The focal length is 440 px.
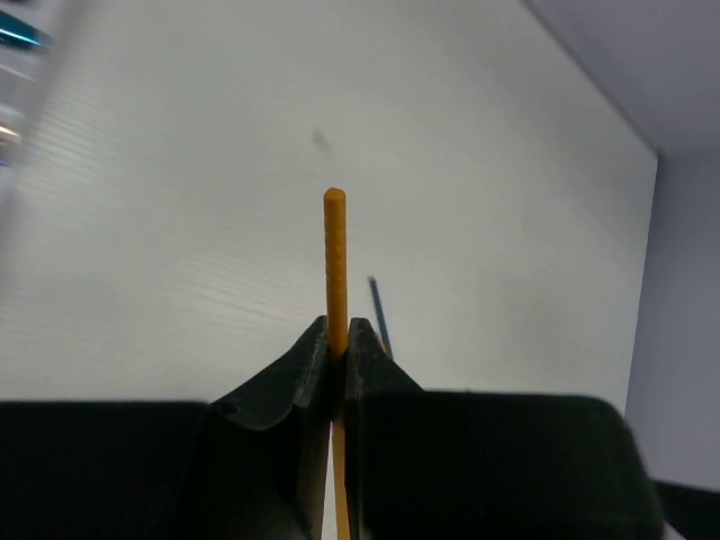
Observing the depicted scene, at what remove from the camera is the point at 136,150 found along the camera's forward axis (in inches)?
9.77

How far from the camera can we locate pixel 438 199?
1.307 ft

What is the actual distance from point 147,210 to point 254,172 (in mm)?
73

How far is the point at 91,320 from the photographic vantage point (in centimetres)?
23.7

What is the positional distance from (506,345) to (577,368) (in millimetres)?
163

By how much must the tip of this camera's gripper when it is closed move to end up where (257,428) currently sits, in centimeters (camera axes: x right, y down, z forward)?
(-0.7, 0.3, -9.2)

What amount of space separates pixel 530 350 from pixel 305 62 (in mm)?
380

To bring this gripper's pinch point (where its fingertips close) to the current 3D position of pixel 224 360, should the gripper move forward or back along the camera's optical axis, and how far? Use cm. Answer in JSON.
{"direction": "forward", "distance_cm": 13.3}

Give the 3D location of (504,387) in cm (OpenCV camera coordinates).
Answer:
(15.9, 11.8, 46.8)

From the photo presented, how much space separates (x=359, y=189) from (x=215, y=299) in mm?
141

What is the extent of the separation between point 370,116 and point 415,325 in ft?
0.586

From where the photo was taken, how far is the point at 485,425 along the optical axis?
33mm

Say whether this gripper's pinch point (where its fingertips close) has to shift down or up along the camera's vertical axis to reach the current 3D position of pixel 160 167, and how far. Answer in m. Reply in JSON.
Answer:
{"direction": "up", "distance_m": 0.082}

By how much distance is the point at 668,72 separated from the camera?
0.562 metres

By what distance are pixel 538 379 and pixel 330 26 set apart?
0.425 m

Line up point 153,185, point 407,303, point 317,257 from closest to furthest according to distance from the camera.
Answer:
point 153,185
point 317,257
point 407,303

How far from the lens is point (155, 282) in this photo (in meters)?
0.256

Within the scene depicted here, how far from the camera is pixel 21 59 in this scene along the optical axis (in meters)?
0.213

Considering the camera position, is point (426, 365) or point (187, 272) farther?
point (426, 365)

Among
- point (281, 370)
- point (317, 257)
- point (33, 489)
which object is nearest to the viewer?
point (33, 489)

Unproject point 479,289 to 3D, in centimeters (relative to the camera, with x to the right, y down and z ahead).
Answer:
(12.4, 1.2, 43.8)

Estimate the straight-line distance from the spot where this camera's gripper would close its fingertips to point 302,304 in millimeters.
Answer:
170

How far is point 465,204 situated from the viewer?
422mm

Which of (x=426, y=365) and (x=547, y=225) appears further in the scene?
(x=547, y=225)

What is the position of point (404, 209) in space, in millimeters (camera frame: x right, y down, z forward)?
(42, -57, 374)

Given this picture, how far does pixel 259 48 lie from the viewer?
0.955 feet
